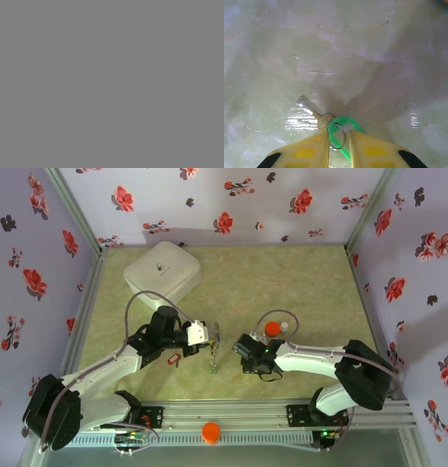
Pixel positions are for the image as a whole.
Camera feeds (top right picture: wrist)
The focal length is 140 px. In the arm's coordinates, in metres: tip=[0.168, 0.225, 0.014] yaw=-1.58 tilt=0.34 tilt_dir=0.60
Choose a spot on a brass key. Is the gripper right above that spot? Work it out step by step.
Brass key: pixel (314, 116)
Spot straight below the gripper: (340, 134)
Gap right in the picture ≈ -0.019 m
Gap up in the picture ≈ 0.013 m
Picture right, in the arm's axes = (cos(yaw), sin(yaw)) = (cos(-1.58), sin(-1.58)) = (-0.009, -1.000)
Picture up, in the arm's axes = (-sin(yaw), cos(yaw)) = (1.000, -0.009)
Move = gap right × picture right + gap up × picture up = -0.019 × (-0.009, -1.000) + 0.013 × (1.000, -0.009) = (0.013, 0.019) m
Goal = tip + move = (0.168, 0.225) + (0.013, 0.019) = (0.181, 0.244) m
Distance to move = √(0.013² + 0.019²) = 0.023 m
Lined up (within 0.02 m)? 0.023 ≥ 0.02, so no
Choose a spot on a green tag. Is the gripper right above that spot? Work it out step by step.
Green tag: pixel (347, 123)
Spot straight below the gripper: (340, 134)
Gap right in the picture ≈ 0.005 m
Gap up in the picture ≈ 0.008 m
Picture right, in the arm's axes = (cos(yaw), sin(yaw)) = (cos(-1.58), sin(-1.58)) = (-0.009, -1.000)
Picture up, in the arm's axes = (-sin(yaw), cos(yaw)) = (1.000, -0.009)
Move = gap right × picture right + gap up × picture up = 0.005 × (-0.009, -1.000) + 0.008 × (1.000, -0.009) = (0.008, -0.005) m
Goal = tip + move = (0.168, 0.225) + (0.008, -0.005) = (0.176, 0.220) m
Distance to move = √(0.008² + (-0.005)²) = 0.009 m
Lined up (within 0.02 m)? 0.009 < 0.02, so yes
